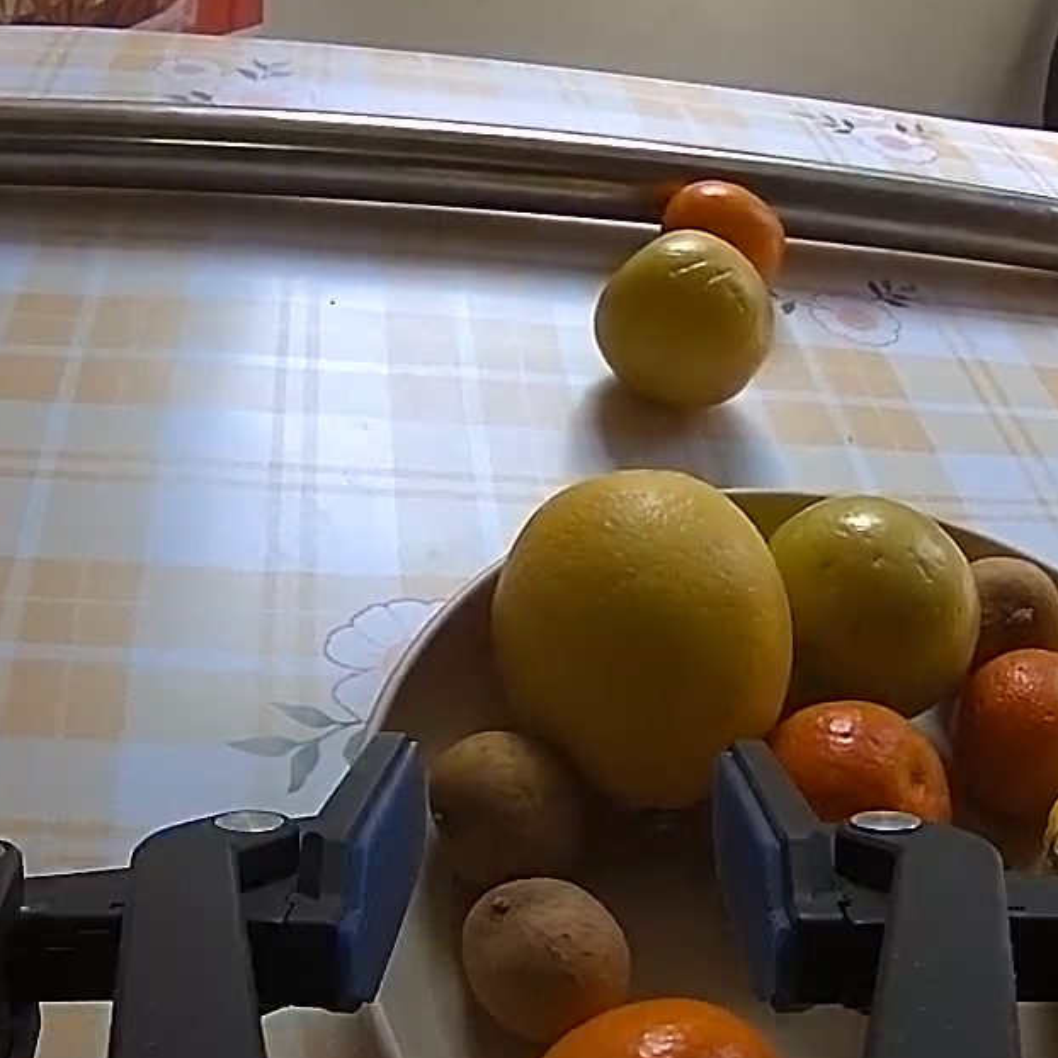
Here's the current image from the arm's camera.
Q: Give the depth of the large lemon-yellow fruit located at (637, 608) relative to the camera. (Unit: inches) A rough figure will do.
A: 8 inches
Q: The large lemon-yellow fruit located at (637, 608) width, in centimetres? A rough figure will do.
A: 5 centimetres
